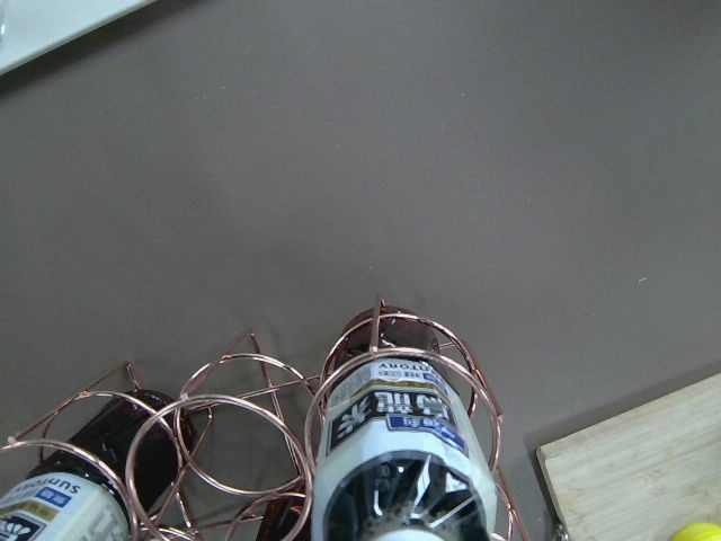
The estimated depth of pixel (302, 442) from the camera is 36.5 cm.
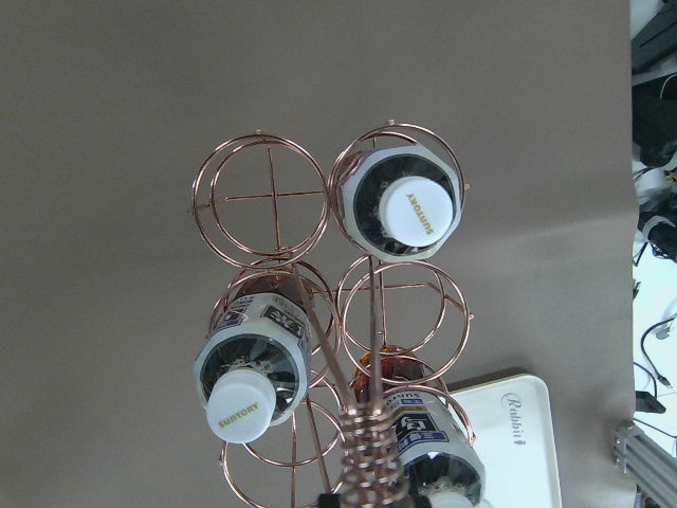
The estimated depth of pixel (113, 37) from the camera is 48.7 cm.
